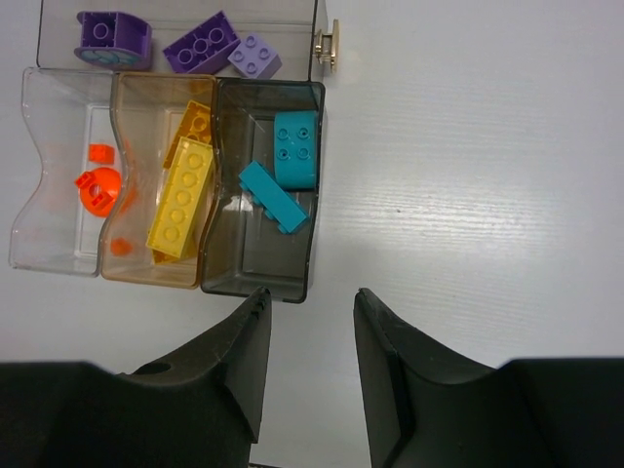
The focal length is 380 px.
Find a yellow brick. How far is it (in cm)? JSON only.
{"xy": [170, 236], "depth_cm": 31.5}
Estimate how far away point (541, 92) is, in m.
0.315
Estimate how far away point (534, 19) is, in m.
0.316
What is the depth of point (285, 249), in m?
0.339
